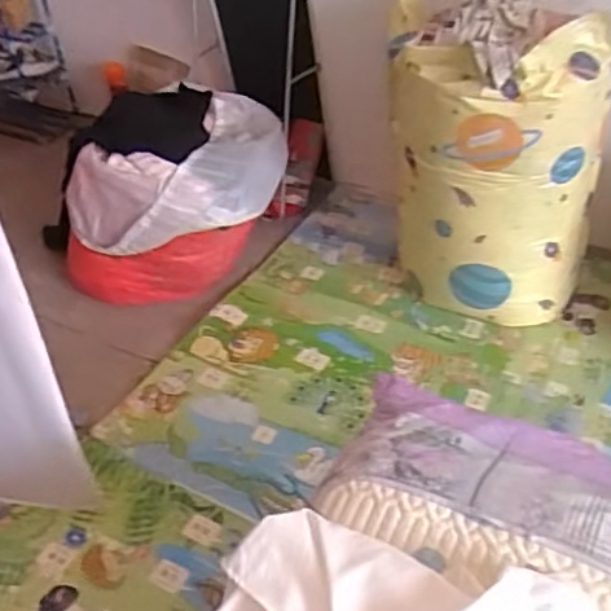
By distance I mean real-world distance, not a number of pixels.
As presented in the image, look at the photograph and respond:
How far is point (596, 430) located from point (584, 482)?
2.117 ft

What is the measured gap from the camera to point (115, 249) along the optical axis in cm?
170.7

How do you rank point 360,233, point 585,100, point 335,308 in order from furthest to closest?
point 360,233 > point 335,308 > point 585,100

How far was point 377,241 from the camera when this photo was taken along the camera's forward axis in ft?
6.366

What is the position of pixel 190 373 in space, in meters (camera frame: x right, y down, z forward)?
(-0.263, 0.156, 1.669)

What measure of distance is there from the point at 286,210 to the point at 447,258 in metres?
0.647

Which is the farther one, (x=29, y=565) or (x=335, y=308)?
(x=335, y=308)

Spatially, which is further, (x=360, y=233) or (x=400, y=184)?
(x=360, y=233)

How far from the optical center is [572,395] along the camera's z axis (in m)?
1.553

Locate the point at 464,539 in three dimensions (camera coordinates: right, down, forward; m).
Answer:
(0.189, 0.278, 0.845)

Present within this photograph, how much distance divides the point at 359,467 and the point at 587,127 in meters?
0.847

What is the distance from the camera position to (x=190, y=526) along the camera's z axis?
139.1 cm

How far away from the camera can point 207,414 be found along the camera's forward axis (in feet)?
5.192

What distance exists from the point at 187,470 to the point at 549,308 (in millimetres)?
908

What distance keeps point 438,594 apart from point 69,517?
34.93 inches

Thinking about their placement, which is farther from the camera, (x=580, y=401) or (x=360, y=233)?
(x=360, y=233)

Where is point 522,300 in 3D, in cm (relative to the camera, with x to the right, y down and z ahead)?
(50.4, -1.1, 165.4)

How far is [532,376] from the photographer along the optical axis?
1.593 metres

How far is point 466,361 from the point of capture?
165.3cm

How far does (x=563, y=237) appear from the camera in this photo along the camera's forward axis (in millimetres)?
1554

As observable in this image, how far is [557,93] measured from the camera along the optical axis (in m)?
1.307

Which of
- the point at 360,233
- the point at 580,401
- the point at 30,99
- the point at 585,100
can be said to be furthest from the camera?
the point at 30,99

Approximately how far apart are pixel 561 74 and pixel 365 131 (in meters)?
0.554
